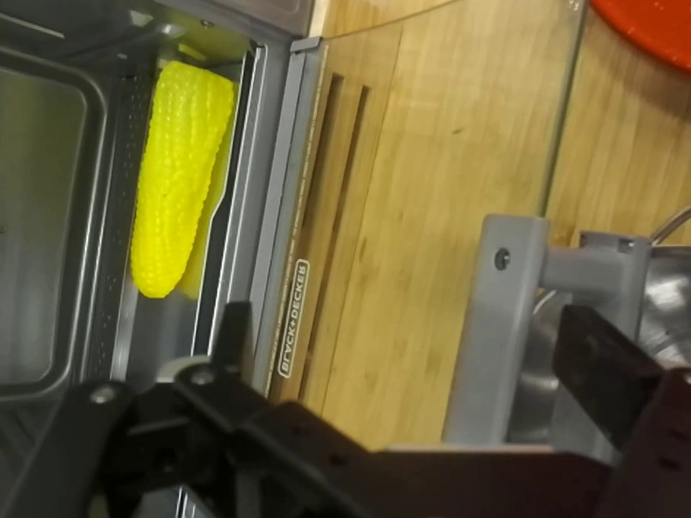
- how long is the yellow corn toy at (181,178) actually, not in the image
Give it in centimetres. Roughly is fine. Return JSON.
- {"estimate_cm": 16}
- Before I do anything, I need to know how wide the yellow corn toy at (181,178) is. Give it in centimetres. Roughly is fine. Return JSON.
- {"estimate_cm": 5}
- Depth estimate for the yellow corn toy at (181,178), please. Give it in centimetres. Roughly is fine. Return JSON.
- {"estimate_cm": 36}
